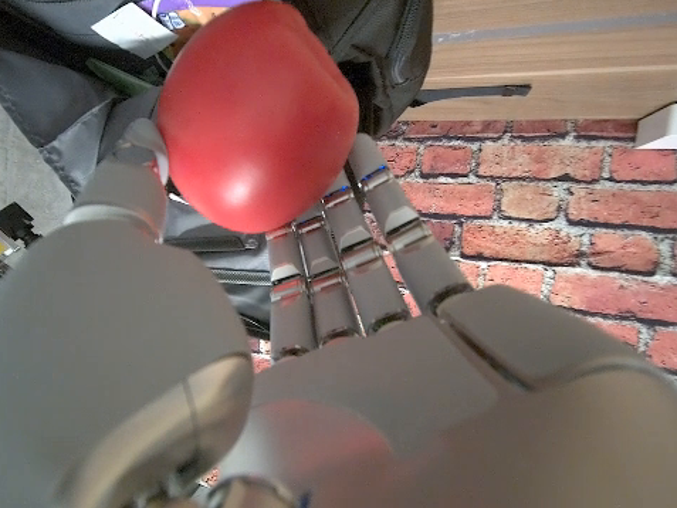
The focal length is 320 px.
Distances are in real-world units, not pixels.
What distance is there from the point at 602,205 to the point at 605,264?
0.092m

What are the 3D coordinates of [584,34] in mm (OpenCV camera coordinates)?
(263, -219, 392)

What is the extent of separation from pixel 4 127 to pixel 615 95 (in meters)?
1.206

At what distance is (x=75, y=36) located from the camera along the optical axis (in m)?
0.268

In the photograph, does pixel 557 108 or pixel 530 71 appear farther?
pixel 557 108

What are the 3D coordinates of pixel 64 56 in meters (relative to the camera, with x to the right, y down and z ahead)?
(-0.276, -0.184, 0.287)

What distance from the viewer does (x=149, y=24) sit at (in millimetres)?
253

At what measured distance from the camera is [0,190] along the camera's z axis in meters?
0.663

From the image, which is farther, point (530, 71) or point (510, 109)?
point (510, 109)

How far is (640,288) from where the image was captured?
0.586 metres

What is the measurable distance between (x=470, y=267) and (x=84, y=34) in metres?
0.637

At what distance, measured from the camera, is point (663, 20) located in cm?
36.7

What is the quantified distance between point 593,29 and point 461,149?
10.65 inches

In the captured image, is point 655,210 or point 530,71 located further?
point 655,210

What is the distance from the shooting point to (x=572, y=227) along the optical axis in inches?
23.88

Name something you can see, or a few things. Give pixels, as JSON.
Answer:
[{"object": "red ball", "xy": [257, 115]}]

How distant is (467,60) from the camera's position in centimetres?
44.6

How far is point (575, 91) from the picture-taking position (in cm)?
51.9
